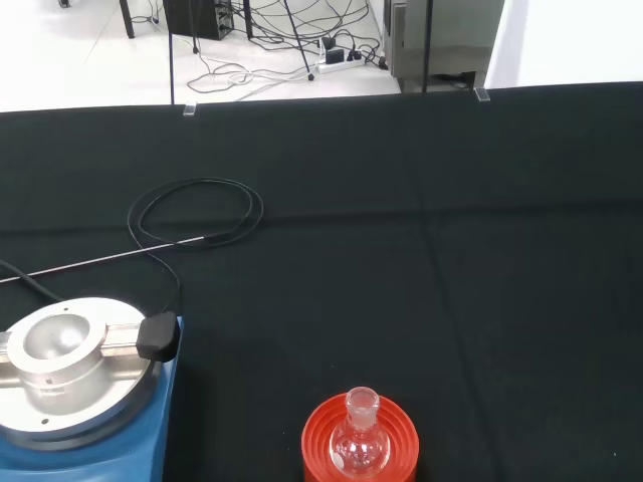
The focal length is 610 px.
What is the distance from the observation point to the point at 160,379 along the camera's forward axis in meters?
0.54

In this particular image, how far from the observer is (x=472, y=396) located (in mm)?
586

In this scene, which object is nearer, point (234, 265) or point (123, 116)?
point (234, 265)

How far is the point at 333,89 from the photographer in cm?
263.8

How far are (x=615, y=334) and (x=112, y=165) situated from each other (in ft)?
2.29

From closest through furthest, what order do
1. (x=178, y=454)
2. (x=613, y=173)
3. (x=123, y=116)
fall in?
(x=178, y=454), (x=613, y=173), (x=123, y=116)

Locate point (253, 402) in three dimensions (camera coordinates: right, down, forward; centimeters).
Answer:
(-6.8, 15.3, 58.7)

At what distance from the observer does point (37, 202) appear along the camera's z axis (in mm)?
841

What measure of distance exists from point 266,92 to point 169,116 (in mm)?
1663

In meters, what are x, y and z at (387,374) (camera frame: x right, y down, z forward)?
(0.062, 0.131, 0.608)

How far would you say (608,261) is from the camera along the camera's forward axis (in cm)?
72.4

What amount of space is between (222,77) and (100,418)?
7.951 feet

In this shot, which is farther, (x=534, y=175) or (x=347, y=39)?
(x=347, y=39)

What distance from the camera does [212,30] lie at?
3.00 metres

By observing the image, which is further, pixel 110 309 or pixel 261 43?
pixel 261 43

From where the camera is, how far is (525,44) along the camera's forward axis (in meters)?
1.57

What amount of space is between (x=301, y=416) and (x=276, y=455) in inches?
1.74

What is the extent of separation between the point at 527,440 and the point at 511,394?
0.05m

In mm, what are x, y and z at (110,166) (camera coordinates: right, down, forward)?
(-314, -111, 903)

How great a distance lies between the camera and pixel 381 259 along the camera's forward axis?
2.417ft

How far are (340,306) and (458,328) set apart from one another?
129 mm

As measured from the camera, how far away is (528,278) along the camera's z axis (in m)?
0.71

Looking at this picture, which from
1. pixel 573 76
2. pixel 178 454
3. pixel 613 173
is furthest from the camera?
pixel 573 76
